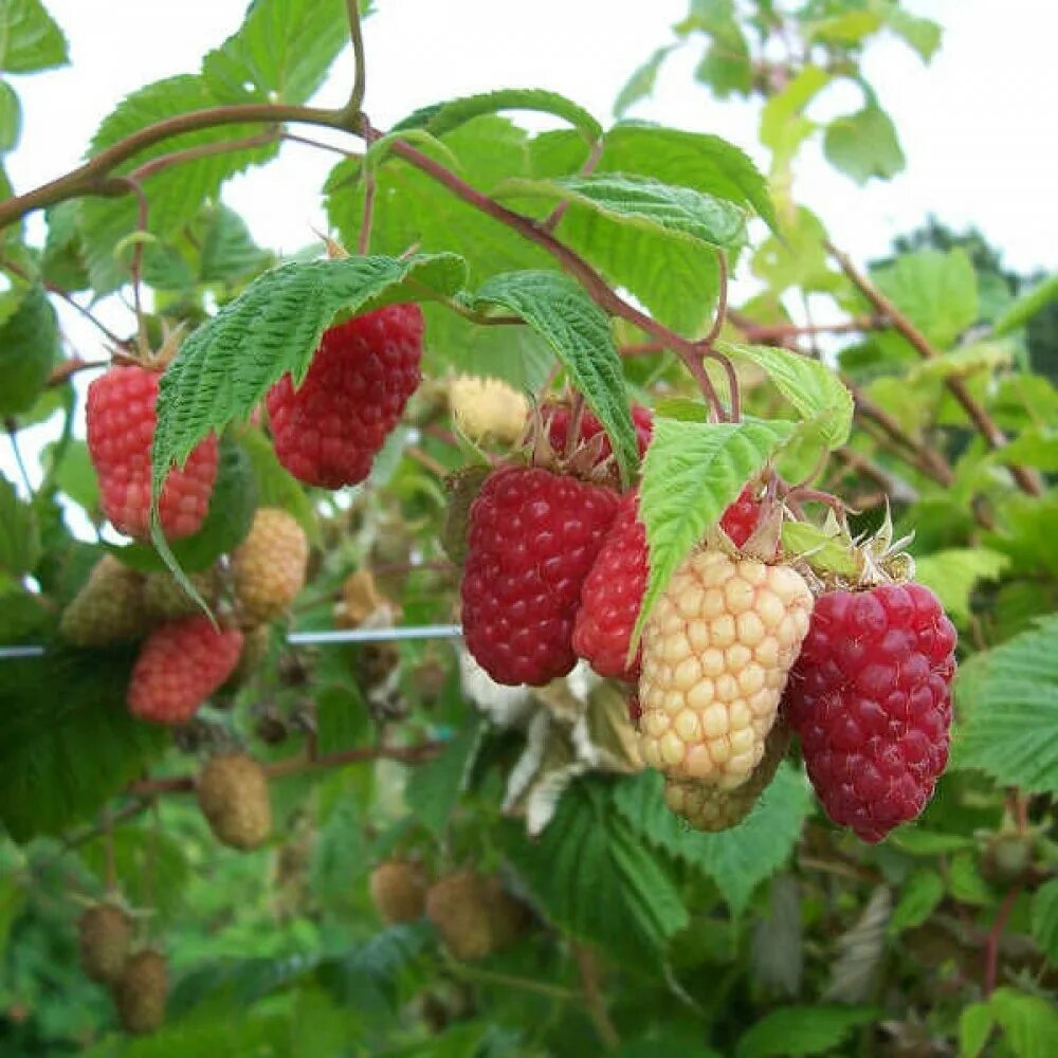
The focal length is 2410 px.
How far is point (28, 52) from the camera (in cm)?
41.6
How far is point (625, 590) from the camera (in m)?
0.30
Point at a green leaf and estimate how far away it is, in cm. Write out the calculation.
Location: (276, 339)
Opposite edges: (158, 417), (450, 254)
Size in pixels = √((450 - 158)² + (417 - 254)²) = 334 px
Physical size ≈ 4.2 cm
Depth = focal length × physical size / size in pixels = 2410 × 4.2 / 334 = 30.3 cm
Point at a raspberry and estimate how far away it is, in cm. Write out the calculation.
Location: (874, 703)
Opposite edges: (865, 840), (882, 586)
Size in pixels = √((882 - 865)² + (840 - 586)²) = 255 px
Physical size ≈ 3.2 cm
Depth = focal length × physical size / size in pixels = 2410 × 3.2 / 255 = 30.2 cm
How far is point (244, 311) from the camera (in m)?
0.31
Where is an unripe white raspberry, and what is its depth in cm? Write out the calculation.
Location: (719, 664)
Opposite edges: (686, 777), (749, 559)
Size in pixels = √((749 - 686)² + (777 - 559)²) = 227 px
Physical size ≈ 2.7 cm
Depth = focal length × physical size / size in pixels = 2410 × 2.7 / 227 = 28.7 cm
